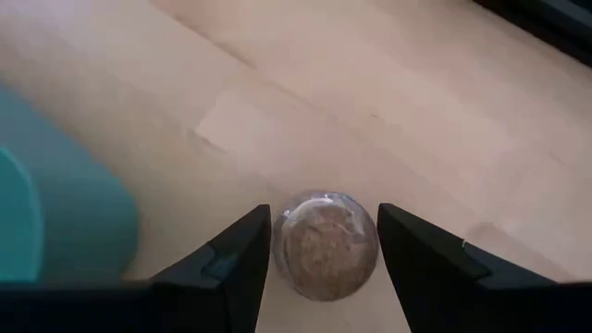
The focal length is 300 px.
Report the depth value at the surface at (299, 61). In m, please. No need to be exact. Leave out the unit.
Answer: 0.18
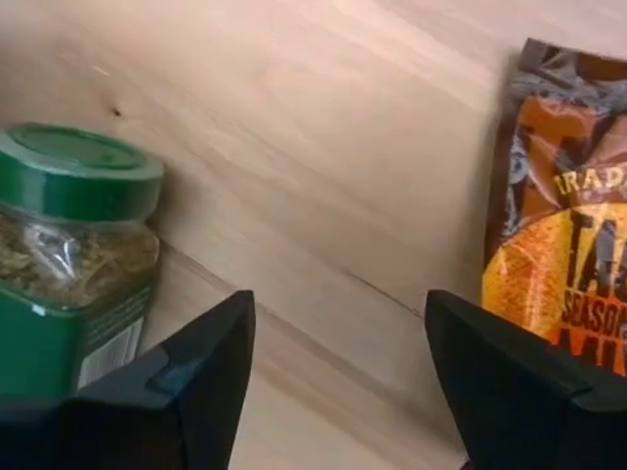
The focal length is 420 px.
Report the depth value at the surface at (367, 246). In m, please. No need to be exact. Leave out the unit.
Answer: 0.14
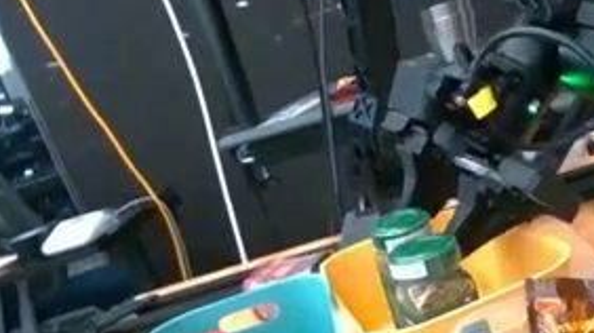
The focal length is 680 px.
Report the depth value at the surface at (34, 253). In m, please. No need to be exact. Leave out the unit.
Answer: 2.26
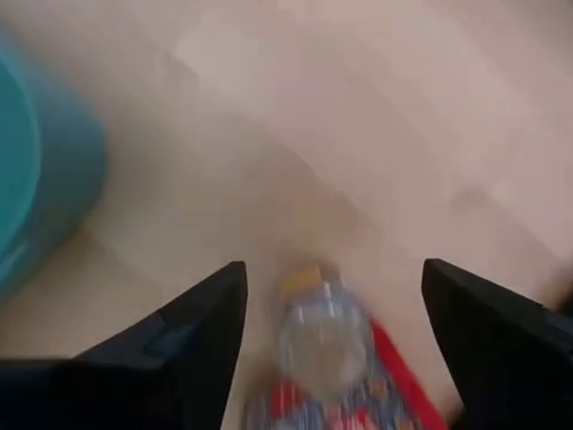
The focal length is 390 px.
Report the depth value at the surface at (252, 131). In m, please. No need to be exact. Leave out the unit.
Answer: 0.19
